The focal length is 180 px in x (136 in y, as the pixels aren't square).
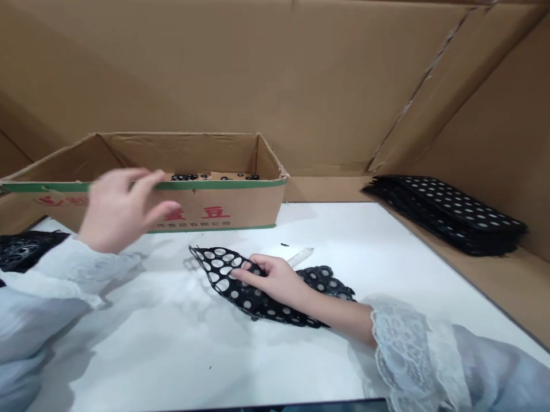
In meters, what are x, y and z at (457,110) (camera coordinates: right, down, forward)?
(0.452, -0.320, 0.531)

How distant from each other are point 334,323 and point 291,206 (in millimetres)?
320

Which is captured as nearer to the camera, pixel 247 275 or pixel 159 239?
pixel 247 275

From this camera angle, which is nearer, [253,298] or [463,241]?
[253,298]

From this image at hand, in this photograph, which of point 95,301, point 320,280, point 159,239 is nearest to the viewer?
point 95,301

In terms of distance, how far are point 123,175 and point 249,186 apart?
16.3 centimetres

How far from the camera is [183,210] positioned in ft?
0.98

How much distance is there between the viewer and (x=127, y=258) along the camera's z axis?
0.19 meters

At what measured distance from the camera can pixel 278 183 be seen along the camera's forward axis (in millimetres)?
282

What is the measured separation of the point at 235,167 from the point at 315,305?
52.0 cm

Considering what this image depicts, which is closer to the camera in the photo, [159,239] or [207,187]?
[207,187]

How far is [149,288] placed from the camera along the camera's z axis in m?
0.25

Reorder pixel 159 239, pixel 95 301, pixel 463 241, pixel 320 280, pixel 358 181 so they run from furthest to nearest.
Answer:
pixel 358 181, pixel 463 241, pixel 159 239, pixel 320 280, pixel 95 301

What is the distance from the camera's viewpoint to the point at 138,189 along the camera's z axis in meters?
0.19

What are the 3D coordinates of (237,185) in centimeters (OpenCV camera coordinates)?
(-5.8, -4.1, 26.8)

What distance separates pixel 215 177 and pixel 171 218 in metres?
0.27

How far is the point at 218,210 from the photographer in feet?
1.00

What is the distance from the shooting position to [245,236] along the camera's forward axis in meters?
0.36

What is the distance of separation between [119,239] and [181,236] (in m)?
0.17

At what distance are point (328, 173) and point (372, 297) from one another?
0.48 meters

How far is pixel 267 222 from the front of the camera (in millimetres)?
389

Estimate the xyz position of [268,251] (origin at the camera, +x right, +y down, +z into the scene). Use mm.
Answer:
(-13, 113, 340)

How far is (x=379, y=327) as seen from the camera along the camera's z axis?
0.21m
